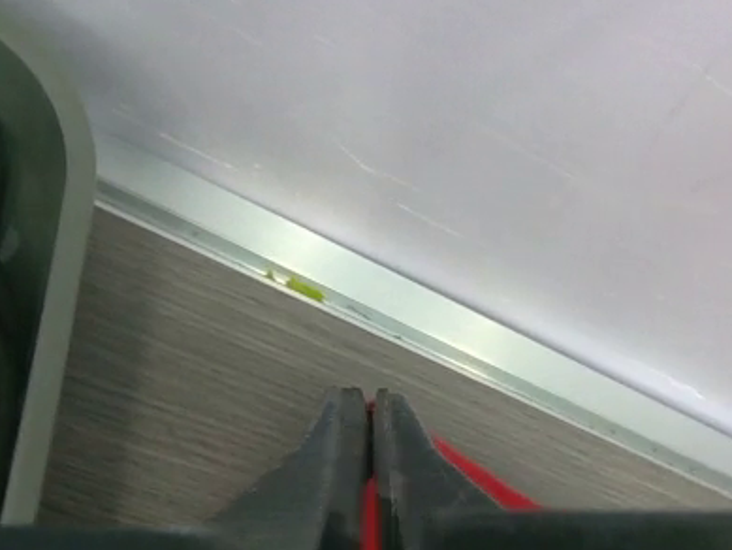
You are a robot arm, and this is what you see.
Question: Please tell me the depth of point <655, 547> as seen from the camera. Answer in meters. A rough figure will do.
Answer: Approximately 0.03 meters.

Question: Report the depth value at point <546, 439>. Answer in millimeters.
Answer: Approximately 334 millimeters.

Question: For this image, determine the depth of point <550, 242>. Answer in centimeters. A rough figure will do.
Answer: Approximately 28 centimeters.

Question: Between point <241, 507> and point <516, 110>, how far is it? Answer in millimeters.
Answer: Approximately 167 millimeters.

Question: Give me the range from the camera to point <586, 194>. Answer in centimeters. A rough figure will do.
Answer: Approximately 25 centimeters.

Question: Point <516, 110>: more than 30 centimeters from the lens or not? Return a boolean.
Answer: False

